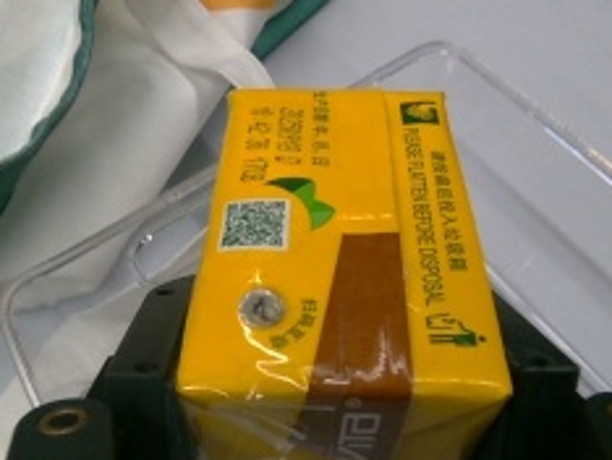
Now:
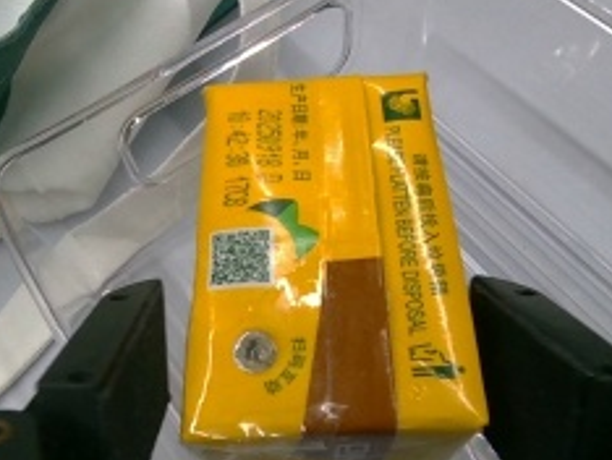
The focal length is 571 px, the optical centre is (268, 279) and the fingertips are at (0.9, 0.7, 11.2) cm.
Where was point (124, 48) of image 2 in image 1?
[132, 139]
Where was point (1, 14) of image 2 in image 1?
[14, 111]
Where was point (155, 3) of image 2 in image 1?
[164, 94]
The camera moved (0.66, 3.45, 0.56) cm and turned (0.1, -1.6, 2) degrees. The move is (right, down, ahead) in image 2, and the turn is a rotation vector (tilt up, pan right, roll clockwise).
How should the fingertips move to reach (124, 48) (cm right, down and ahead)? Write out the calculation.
In image 1: (132, 139)
Lens distortion: small
With the camera's turn undone = (132, 139) rotated by (-0.1, 1.6, -2) degrees = (144, 145)
Disparity in y = 145 − 48 = 97 px
Pixels from centre = 145 − 279 = -134 px
Depth = (focal length × move down − pixels from centre × move ahead) ÷ disparity = (571 × 3.45 − (-134) × 0.56) ÷ 97 = (1969.95 − (-75.04)) ÷ 97 = 2044.99 ÷ 97 = 21.1 cm
Right of the camera = (x − centre x) × depth ÷ focal length = (124 − 268) × 21.1 ÷ 571 = -5.3 cm
Down from the camera = (y − centre y) × depth ÷ focal length = (48 − 279) × 21.1 ÷ 571 = -8.5 cm
From the fingertips = (right, down, depth) − fingertips = (-5.3, -8.5, 21.1) − (0.9, 0.7, 11.2) = (-6.2, -9.2, 9.9) cm
Between the fingers? no
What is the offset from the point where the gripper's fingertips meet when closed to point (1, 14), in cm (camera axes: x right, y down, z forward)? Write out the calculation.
In image 1: (14, 111)
Lens distortion: small
With the camera's turn undone = (14, 111) rotated by (-0.1, 1.6, -2) degrees = (27, 123)
Disparity in y = 123 − 14 = 109 px
Pixels from centre = 123 − 279 = -156 px
Depth = (focal length × move down − pixels from centre × move ahead) ÷ disparity = (571 × 3.45 − (-156) × 0.56) ÷ 109 = (1969.95 − (-87.36)) ÷ 109 = 2057.31 ÷ 109 = 18.9 cm
Right of the camera = (x − centre x) × depth ÷ focal length = (1 − 268) × 18.9 ÷ 571 = -8.8 cm
Down from the camera = (y − centre y) × depth ÷ focal length = (14 − 279) × 18.9 ÷ 571 = -8.8 cm
From the fingertips = (right, down, depth) − fingertips = (-8.8, -8.8, 18.9) − (0.9, 0.7, 11.2) = (-9.7, -9.5, 7.7) cm
Between the fingers? no
